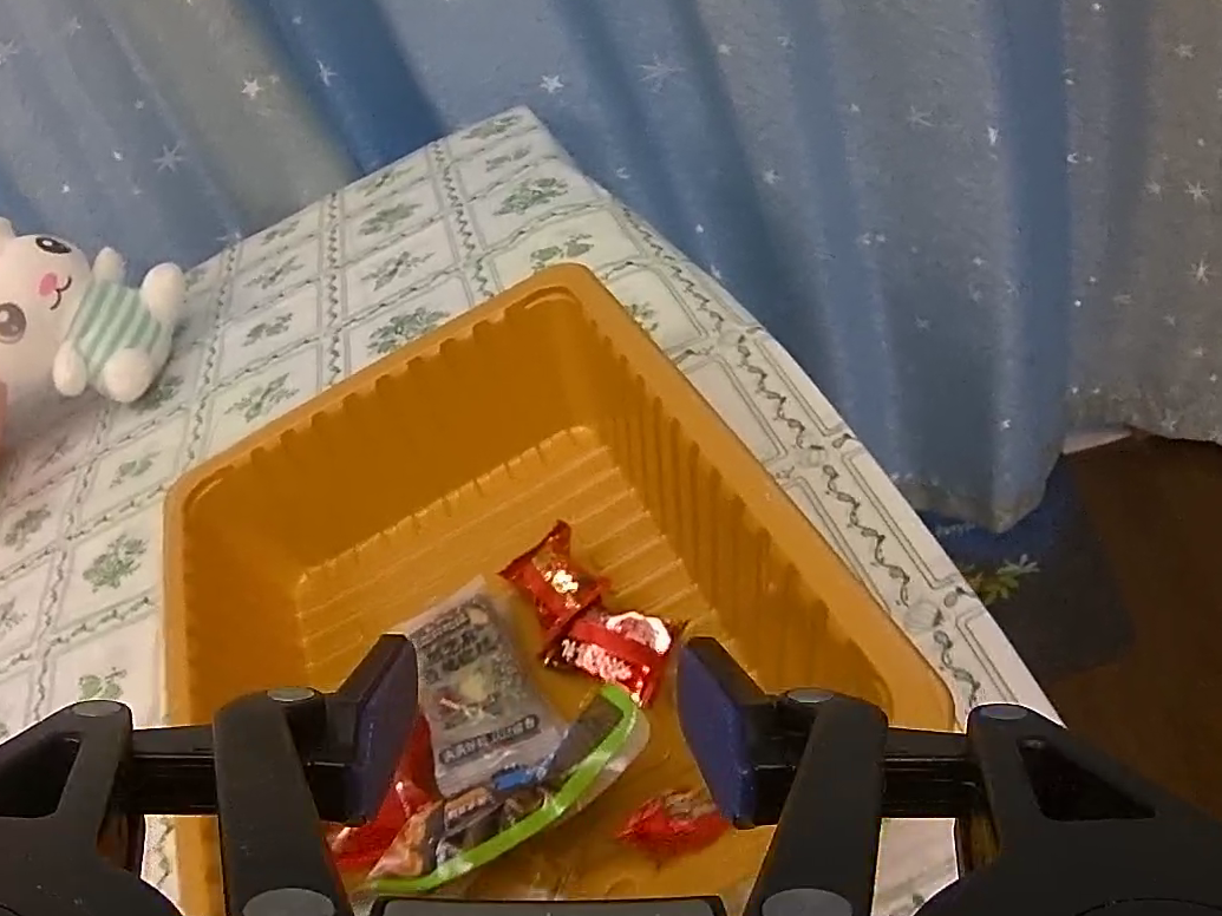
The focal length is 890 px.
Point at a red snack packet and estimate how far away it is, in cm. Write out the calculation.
Position in the image: (618, 648)
Opposite edges: (598, 678), (627, 612)
Apparent size = sqrt((627 - 598)^2 + (678 - 612)^2) = 72 px
True size: about 2.4 cm
Distance from the camera = focal length * true size / apparent size = 890 * 2.4 / 72 = 29.7 cm
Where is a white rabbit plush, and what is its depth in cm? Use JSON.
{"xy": [53, 313], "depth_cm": 53.6}
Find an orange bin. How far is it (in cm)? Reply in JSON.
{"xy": [538, 409], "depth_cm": 38.9}
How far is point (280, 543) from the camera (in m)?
0.383
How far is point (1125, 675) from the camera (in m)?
0.886
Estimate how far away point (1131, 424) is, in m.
1.058
